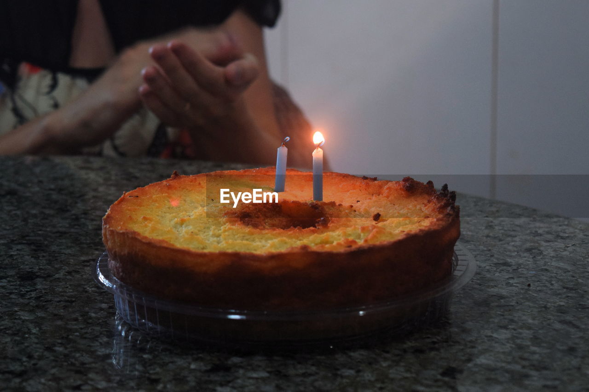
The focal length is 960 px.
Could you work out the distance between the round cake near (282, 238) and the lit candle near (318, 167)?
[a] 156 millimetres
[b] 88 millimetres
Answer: b
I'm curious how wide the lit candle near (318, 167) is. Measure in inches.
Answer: 0.3 inches
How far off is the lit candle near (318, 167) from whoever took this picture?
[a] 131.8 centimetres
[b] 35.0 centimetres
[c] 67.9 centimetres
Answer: c
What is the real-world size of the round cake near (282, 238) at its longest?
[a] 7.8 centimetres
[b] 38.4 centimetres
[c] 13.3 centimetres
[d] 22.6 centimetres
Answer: d
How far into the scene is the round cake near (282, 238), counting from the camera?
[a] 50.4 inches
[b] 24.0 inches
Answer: b
